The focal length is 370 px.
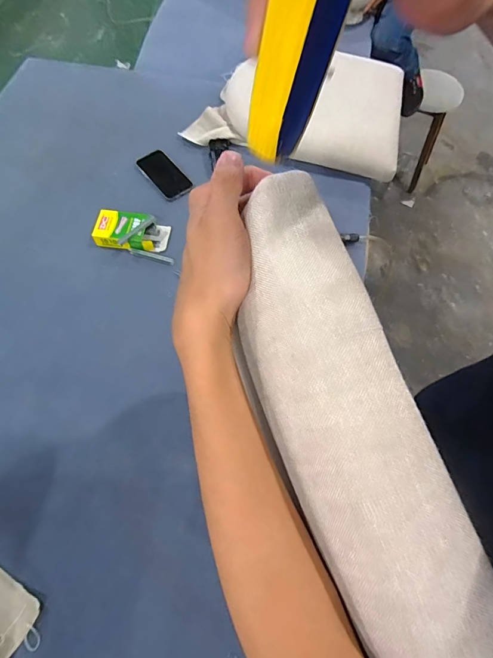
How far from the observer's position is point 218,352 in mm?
239

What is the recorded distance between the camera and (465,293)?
5.475ft

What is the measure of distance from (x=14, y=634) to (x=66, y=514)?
152 mm

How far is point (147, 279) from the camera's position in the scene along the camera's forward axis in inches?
30.14

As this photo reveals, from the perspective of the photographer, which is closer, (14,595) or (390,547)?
(390,547)

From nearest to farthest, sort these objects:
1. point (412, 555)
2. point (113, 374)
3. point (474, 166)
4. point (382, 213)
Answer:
point (412, 555), point (113, 374), point (382, 213), point (474, 166)

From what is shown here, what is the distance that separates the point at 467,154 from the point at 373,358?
96.10 inches

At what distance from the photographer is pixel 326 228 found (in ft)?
0.757

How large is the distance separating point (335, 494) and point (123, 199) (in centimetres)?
82.8

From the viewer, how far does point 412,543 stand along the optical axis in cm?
18.8

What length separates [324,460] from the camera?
215 millimetres

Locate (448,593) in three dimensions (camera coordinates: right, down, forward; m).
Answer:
(0.100, 0.132, 0.183)

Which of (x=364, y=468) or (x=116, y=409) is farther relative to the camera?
(x=116, y=409)

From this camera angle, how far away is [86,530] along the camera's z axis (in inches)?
23.40

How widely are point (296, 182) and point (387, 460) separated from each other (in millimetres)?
174

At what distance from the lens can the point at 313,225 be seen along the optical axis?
22.8 centimetres

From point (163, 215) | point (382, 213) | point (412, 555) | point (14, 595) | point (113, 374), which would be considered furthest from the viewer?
point (382, 213)

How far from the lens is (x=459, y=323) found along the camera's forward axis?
5.198 ft

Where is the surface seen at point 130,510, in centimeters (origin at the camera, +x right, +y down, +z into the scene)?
(-19.6, 30.5, 62.1)

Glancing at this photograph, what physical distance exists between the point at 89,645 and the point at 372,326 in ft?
2.021

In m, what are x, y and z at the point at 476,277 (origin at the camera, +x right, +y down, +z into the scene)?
(1.066, -0.236, 1.707)

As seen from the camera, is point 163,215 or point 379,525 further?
point 163,215

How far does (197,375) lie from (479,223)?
2.025 metres
